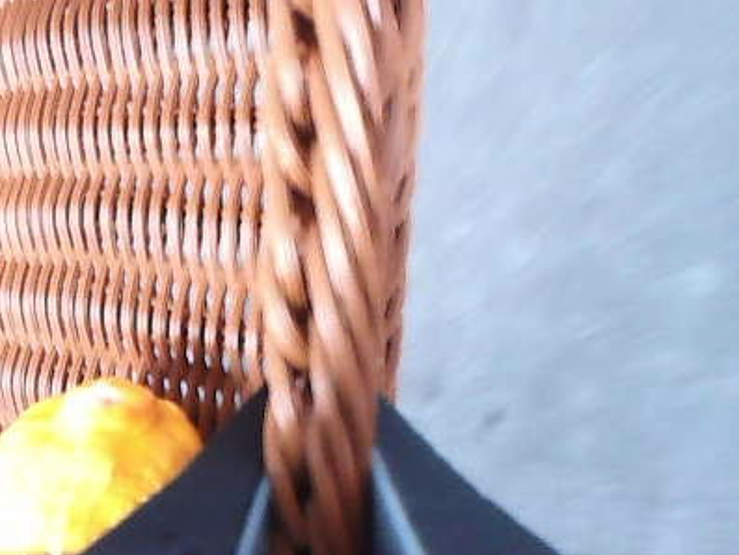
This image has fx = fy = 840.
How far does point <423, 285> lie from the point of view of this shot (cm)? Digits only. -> 32.2
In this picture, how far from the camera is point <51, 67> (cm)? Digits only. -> 20.3
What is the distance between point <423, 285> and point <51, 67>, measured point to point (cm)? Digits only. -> 16.5
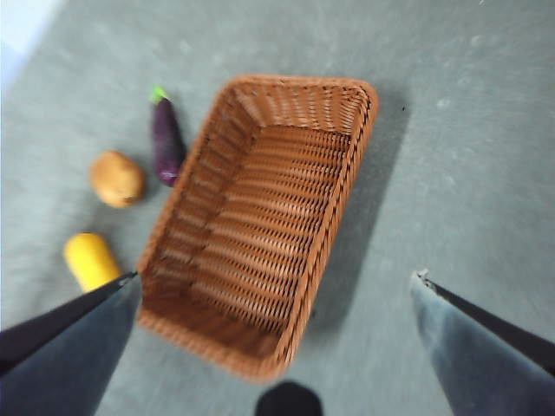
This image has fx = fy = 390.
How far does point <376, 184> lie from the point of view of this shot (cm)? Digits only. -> 40.5
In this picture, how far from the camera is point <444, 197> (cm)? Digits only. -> 37.5
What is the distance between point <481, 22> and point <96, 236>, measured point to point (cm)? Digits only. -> 52.5
